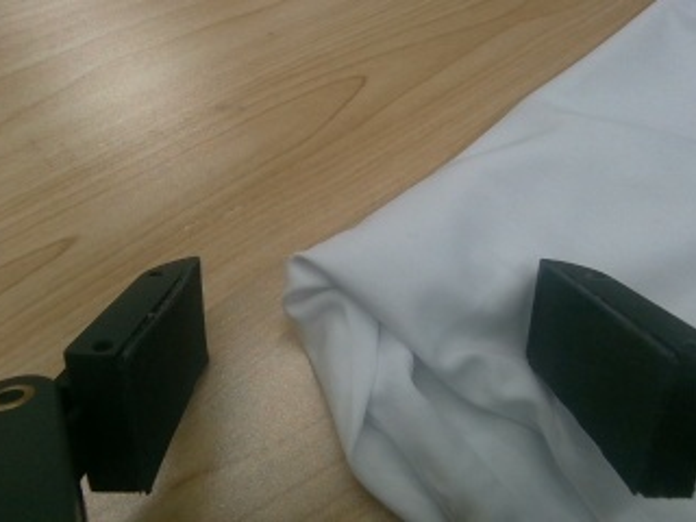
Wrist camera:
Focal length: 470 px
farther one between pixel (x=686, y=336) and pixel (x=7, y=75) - Pixel (x=7, y=75)
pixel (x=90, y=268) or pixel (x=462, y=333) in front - Pixel (x=462, y=333)
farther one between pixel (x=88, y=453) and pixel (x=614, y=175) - Pixel (x=614, y=175)
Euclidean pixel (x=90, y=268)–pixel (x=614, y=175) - 12 cm
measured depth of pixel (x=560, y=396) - 8 cm
